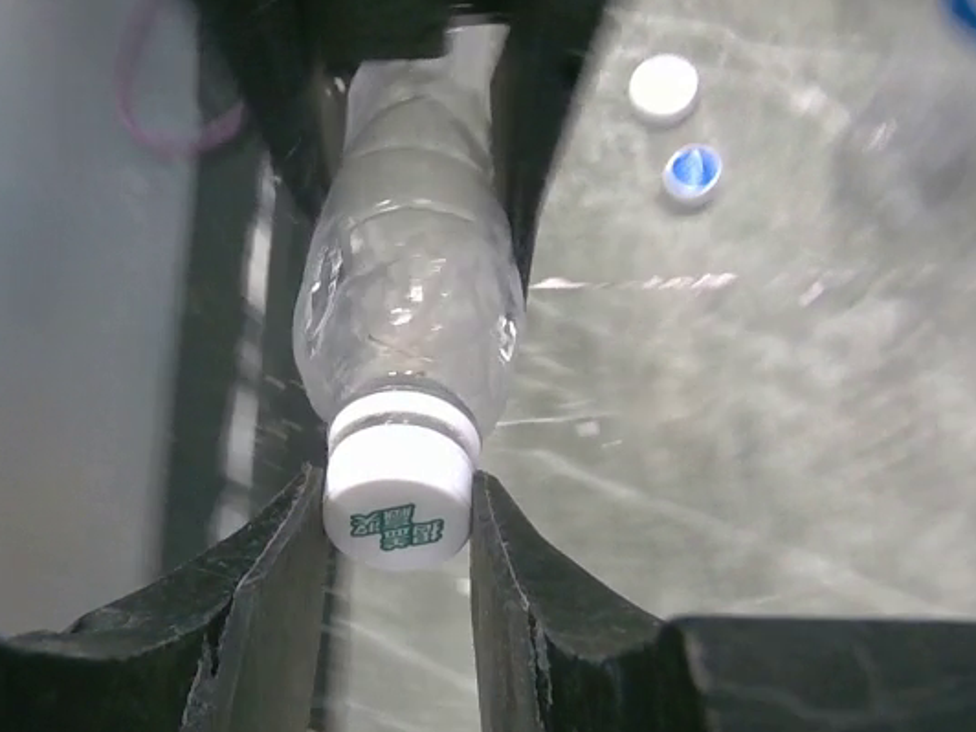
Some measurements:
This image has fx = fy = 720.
Question: If a scanner moves across this frame right to left, which of the bottle at (x=406, y=325) or the blue cap at (x=962, y=2) gets scanned earlier?
Answer: The blue cap

Question: Were the photo reflected across its vertical midline, where would the blue cap at (x=962, y=2) end up, right or left?
Answer: Left

Question: A tally swapped the sizes of the two items. Which item, the bottle at (x=406, y=325) or the white cap at (x=399, y=481), did it record as the small one?
Answer: The bottle

